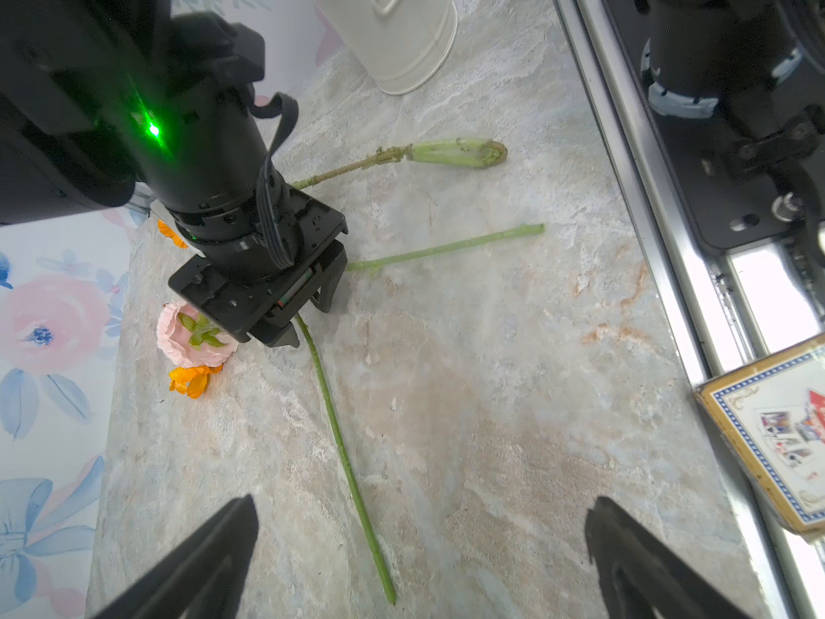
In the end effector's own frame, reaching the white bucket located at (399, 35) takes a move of 0.01 m left, 0.15 m up and 0.28 m forward.
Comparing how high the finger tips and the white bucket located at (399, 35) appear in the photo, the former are lower.
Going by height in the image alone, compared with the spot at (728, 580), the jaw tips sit higher.
